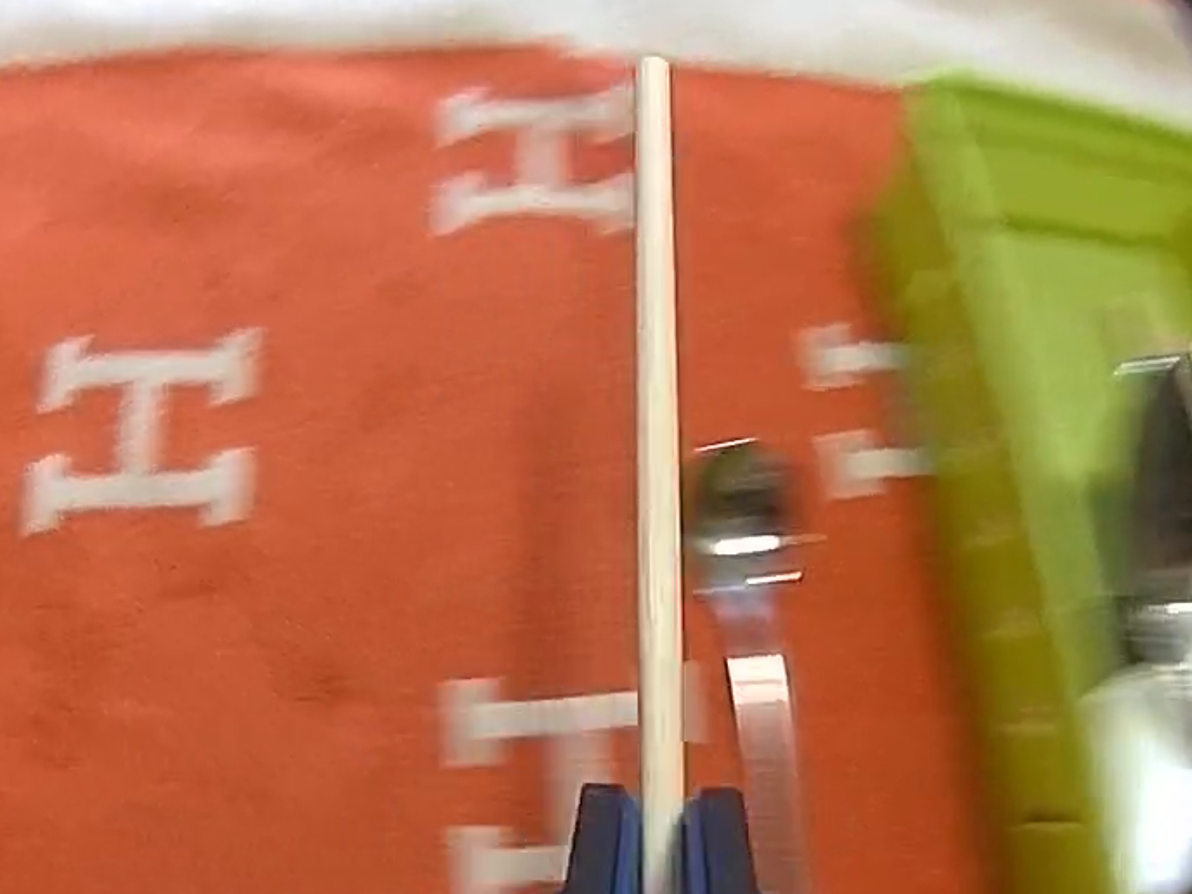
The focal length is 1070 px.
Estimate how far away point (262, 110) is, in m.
0.234
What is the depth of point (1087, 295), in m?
0.280
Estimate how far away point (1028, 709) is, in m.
0.206
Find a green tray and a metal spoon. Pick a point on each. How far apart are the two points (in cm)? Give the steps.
Green tray: at (1043, 239), depth ≈ 28.4 cm
Metal spoon: at (745, 544), depth ≈ 22.0 cm
Gap across the image ≈ 12.5 cm
Depth gap = 28.4 - 22.0 = 6.4 cm
Distance = √(gap across the image² + depth gap²) = √(12.5² + 6.4²) = 14.0 cm
